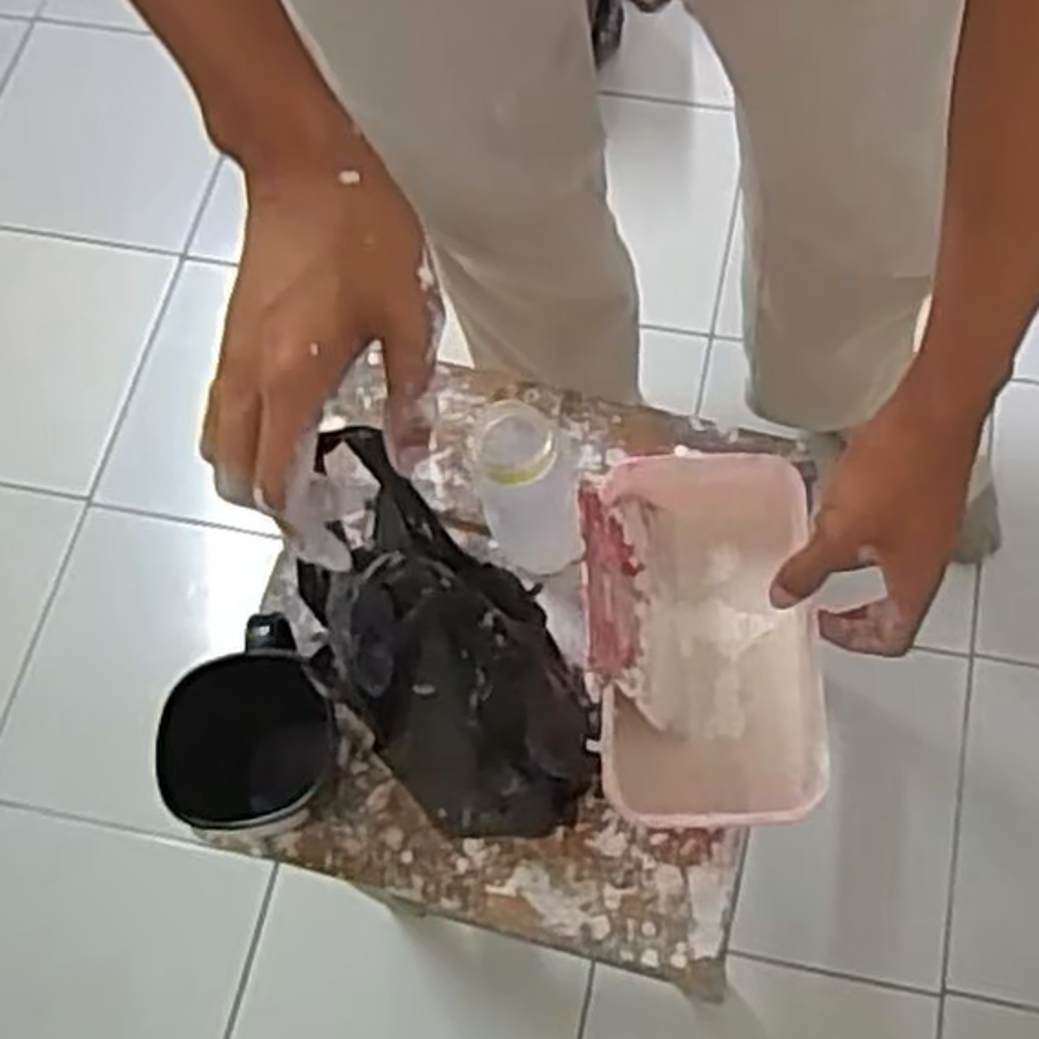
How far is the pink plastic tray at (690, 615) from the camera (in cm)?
64.1
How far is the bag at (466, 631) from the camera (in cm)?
58.1
